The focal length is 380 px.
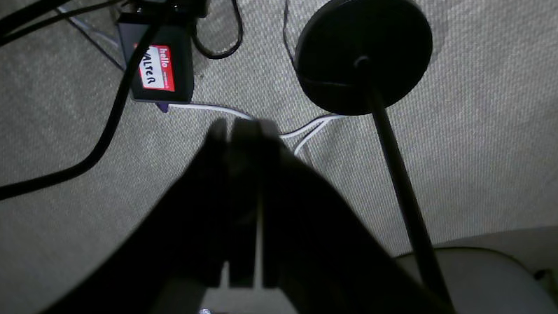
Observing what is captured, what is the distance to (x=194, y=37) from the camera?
61.3 cm

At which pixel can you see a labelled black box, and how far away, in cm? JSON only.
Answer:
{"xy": [157, 67], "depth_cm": 54.6}

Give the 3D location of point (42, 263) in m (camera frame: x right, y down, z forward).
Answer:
(-0.727, 0.325, 1.104)

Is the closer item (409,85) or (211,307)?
(409,85)

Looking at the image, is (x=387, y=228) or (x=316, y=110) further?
(x=387, y=228)

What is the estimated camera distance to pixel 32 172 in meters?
0.819

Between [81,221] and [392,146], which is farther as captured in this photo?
[81,221]

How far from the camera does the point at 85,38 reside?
1.990 feet

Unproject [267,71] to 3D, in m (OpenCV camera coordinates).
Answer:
(-0.021, -0.145, 0.669)

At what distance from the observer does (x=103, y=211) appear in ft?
3.054

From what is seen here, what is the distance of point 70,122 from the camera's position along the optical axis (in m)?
0.724

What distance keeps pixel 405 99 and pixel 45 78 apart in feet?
2.119

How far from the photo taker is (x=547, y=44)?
0.664m

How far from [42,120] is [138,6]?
1.171 feet

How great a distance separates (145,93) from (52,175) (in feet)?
1.331

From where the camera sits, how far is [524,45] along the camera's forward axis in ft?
2.175

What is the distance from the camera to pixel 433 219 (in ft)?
3.308

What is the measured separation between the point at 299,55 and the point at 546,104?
0.483m
